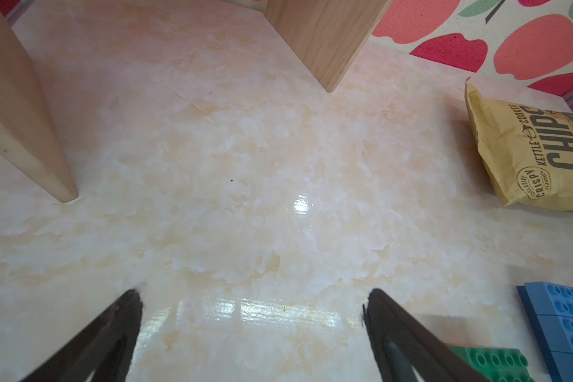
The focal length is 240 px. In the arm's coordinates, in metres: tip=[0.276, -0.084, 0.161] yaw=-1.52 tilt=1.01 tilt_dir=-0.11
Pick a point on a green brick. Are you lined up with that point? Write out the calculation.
Green brick: pixel (501, 365)
Spot straight below the gripper: (218, 307)
Error right in the image: about 0.249 m
Error up in the image: about -0.045 m
Image right, in the arm's axes = (cos(yaw), sin(yaw)) = (cos(-1.52), sin(-1.52)) = (0.051, -0.999)
Image up, in the arm's axes = (-sin(yaw), cos(yaw)) = (0.999, 0.051)
Move = error right * image right + error up * image up = 0.249 * (0.051, -0.999) + (-0.045) * (0.999, 0.051) = (-0.032, -0.251) m
Goal = tip + move = (0.276, -0.084) + (-0.032, -0.251) = (0.244, -0.335) m
Distance to move = sqrt((-0.032)^2 + (-0.251)^2) = 0.253 m
Lined up (within 0.02 m)? 0.253 >= 0.02, so no
